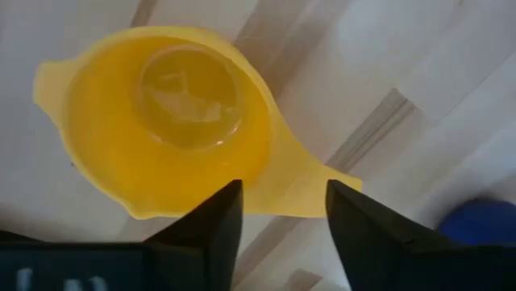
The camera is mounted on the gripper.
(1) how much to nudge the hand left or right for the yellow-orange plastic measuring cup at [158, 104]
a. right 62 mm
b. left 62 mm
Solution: b
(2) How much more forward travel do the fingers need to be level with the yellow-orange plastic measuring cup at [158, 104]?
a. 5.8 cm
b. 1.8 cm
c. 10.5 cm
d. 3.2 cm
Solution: d
